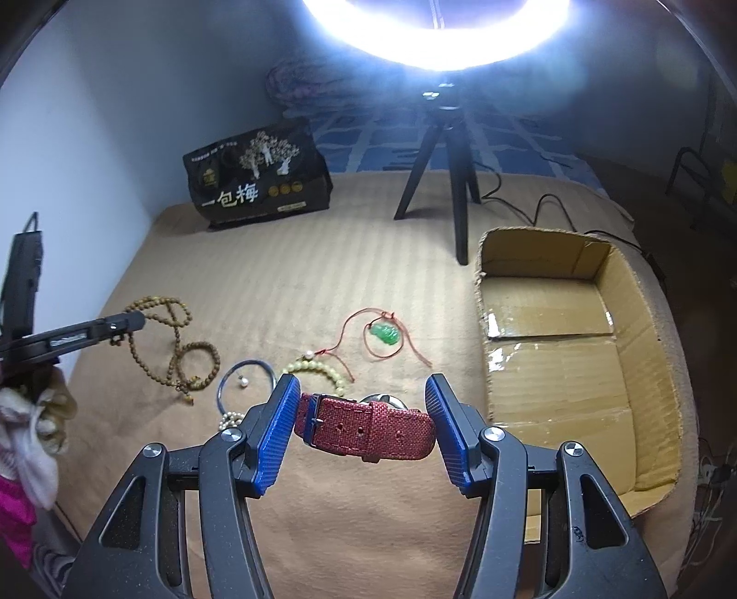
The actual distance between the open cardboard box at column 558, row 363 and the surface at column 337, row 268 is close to 27 cm.
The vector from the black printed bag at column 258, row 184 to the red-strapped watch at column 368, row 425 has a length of 41 cm.
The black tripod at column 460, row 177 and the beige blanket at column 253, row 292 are 28 cm apart.
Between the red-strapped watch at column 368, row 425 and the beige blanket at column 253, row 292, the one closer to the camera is the red-strapped watch.
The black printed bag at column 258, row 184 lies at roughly 39 cm from the camera.
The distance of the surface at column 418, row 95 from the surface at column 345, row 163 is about 55 cm.
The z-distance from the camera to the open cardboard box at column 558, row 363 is 21 cm.
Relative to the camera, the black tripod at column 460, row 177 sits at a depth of 27 cm.
